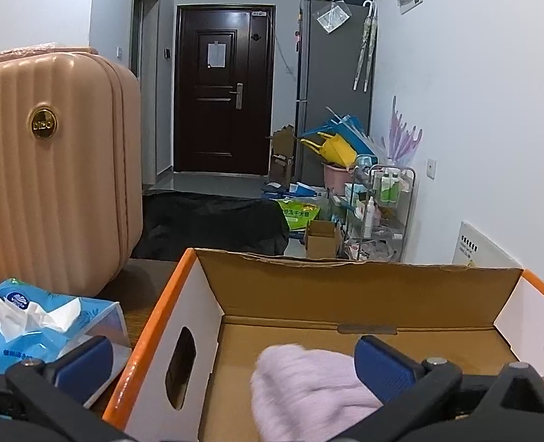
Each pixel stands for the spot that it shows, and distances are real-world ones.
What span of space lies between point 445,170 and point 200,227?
1.090 meters

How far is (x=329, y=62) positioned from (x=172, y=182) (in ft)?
8.054

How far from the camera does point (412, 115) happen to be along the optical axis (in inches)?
76.00

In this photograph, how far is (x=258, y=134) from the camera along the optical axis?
458.5 cm

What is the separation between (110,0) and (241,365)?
9.859ft

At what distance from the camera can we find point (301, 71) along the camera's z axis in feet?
8.884

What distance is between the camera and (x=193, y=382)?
22.3 cm

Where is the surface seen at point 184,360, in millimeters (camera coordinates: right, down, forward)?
(-57, 92, 236)

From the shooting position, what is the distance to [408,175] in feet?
6.009

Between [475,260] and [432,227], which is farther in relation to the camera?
[432,227]

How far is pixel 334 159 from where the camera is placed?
2532mm

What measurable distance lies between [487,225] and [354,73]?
1891mm

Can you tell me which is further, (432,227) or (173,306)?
(432,227)

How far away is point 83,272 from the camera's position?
0.304m

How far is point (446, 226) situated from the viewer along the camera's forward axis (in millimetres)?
1501

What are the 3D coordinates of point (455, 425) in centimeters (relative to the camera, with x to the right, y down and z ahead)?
(3.8, 4.0, 6.2)

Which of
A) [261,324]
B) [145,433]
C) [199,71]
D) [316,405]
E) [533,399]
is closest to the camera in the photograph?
[533,399]

